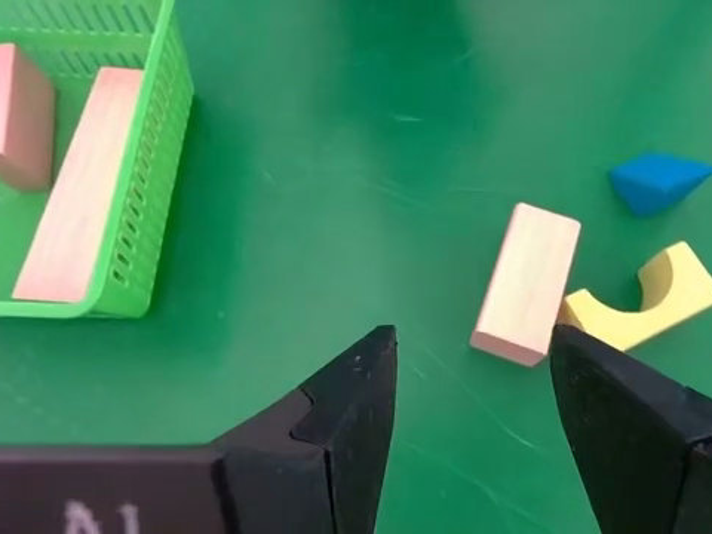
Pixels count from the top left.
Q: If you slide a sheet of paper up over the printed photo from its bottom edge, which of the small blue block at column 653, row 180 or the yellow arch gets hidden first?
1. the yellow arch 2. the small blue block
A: 1.
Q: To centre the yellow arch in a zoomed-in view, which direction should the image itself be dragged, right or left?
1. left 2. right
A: 1.
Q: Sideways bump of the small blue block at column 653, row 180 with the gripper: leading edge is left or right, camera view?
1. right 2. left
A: 1.
